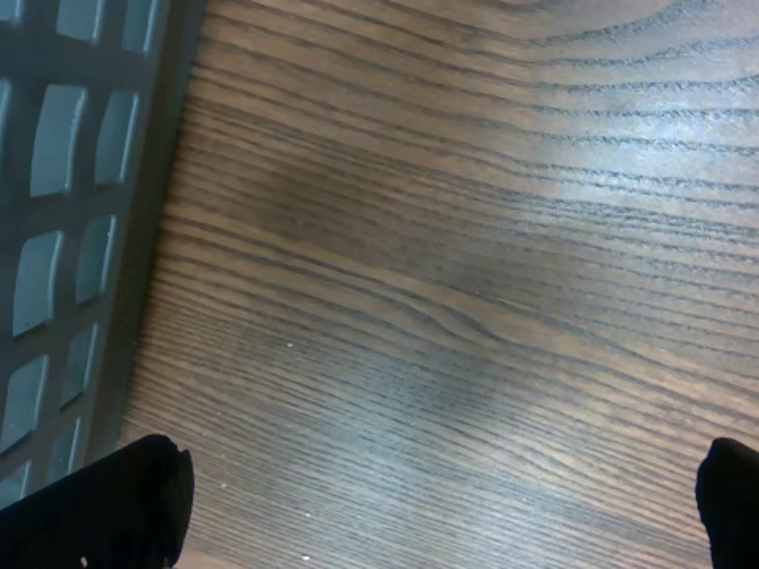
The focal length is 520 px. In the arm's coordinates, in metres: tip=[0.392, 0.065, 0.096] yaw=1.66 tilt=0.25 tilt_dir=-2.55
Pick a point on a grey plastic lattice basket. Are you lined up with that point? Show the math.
Grey plastic lattice basket: at (54, 73)
Going straight down, the gripper lands at: (457, 310)
Offset right in the image ≈ -0.081 m
Offset up in the image ≈ 0.073 m
Image right, in the arm's axes = (cos(yaw), sin(yaw)) = (cos(1.66), sin(1.66)) = (-0.089, 0.996)
Image up, in the arm's axes = (-sin(yaw), cos(yaw)) = (-0.996, -0.089)
Move = offset right * image right + offset up * image up = -0.081 * (-0.089, 0.996) + 0.073 * (-0.996, -0.089) = (-0.065, -0.087) m
Target = tip + move = (0.392, 0.065) + (-0.065, -0.087) = (0.327, -0.022) m
Length of the move = sqrt((-0.065)^2 + (-0.087)^2) = 0.109 m
Lined up (within 0.02 m)? 0.109 >= 0.02, so no
